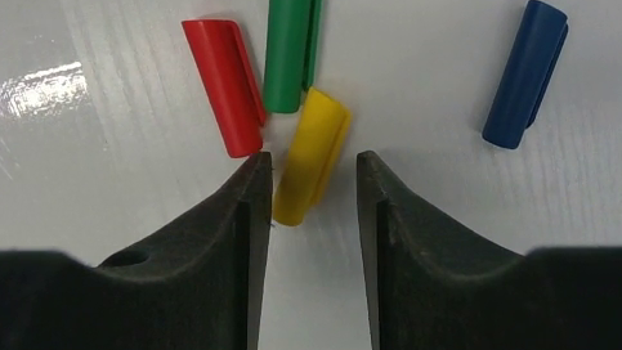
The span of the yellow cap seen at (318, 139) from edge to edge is 0.014 metres.
